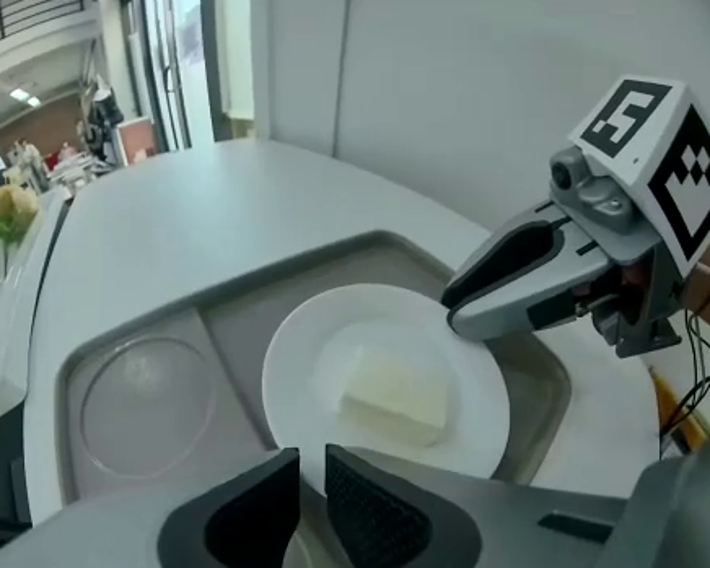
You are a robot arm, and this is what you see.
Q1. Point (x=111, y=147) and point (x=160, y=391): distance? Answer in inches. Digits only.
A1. 159.0

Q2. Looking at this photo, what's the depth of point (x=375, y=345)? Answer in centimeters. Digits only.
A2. 15.5

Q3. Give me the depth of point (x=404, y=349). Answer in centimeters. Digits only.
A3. 15.9

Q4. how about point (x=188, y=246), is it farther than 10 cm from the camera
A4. yep

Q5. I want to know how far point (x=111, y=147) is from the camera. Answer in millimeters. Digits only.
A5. 2095

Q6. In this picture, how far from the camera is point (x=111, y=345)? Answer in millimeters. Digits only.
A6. 118

